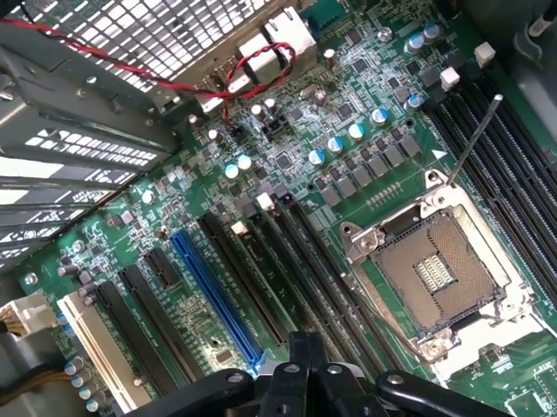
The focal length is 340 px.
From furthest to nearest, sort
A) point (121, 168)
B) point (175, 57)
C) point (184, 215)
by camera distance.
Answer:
point (184, 215)
point (121, 168)
point (175, 57)

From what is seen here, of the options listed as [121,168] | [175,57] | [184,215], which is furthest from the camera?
[184,215]

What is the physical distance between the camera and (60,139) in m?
0.129

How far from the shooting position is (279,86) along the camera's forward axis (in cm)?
20.3

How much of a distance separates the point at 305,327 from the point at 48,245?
0.178 metres

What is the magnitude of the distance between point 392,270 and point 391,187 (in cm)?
4.8

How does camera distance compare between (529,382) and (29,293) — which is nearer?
(529,382)

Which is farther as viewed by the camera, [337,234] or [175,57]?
[337,234]

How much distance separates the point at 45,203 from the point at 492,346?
0.252 m

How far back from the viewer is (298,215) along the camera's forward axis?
0.199m

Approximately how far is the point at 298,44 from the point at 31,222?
17.2 centimetres

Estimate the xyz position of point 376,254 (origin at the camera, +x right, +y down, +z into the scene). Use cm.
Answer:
(5.7, 2.4, 19.7)

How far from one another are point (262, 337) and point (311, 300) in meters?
0.040

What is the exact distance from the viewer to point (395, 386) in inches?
3.47

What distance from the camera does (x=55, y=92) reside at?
119 mm

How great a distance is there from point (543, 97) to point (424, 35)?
0.233ft

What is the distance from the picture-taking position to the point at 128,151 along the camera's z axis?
0.174 m

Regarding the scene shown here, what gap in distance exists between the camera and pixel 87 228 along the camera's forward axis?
22.3 centimetres

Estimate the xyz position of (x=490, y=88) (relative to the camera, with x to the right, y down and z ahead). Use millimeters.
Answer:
(116, -68, 185)

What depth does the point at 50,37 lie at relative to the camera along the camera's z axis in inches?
4.42

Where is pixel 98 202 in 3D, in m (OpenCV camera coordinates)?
(-0.114, -0.006, 0.216)

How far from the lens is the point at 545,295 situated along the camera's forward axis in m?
0.190

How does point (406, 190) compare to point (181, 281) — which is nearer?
point (406, 190)
